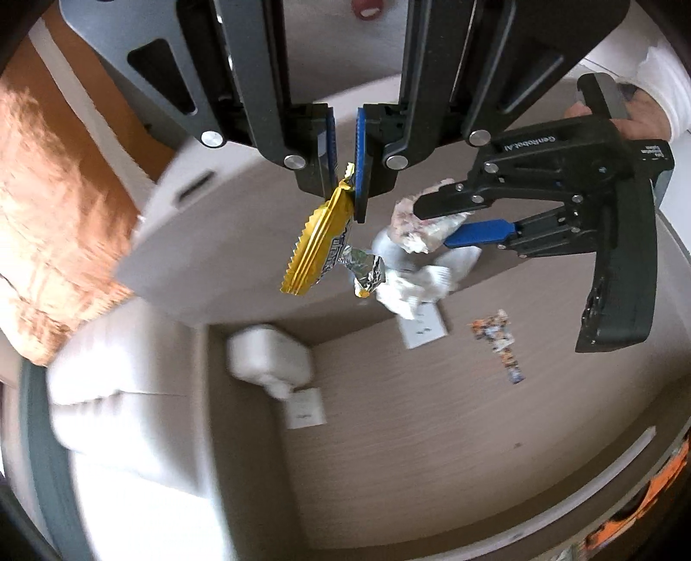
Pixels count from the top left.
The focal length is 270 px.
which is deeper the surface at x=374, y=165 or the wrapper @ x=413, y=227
That would be the wrapper @ x=413, y=227.

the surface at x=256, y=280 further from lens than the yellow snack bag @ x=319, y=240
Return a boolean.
True

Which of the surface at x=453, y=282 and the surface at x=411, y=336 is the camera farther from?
the surface at x=411, y=336

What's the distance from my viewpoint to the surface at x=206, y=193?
I'd say 10 in.

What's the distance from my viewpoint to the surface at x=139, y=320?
Roughly 21 in from the viewpoint.

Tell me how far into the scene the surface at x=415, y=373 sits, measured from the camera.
Maybe 20 in.

